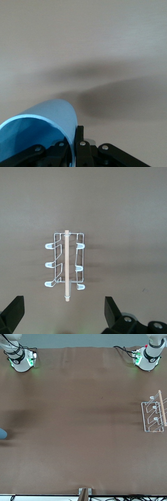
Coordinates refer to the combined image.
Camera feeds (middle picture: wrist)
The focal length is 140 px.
Question: Along the tool's pointing axis, how far past the tip is the holder at (79, 268)?
Answer: 0.315 metres

Question: Does the hand's line of travel pass the holder at (79, 268) at a distance of 0.05 metres or less?
Answer: yes

